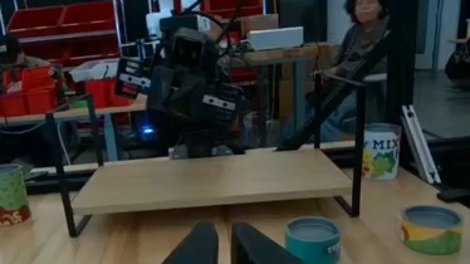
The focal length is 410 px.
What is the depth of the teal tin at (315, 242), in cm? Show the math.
Real size ≈ 5.9 cm
Edges: (285, 242), (339, 242)
Size in pixels = 339 - 285 = 54 px
Depth = focal length · real size / size in pixels = 410 · 5.9 / 54 = 44.8 cm
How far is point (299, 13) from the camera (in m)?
4.54
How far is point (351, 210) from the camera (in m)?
0.57
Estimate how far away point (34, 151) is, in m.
2.86
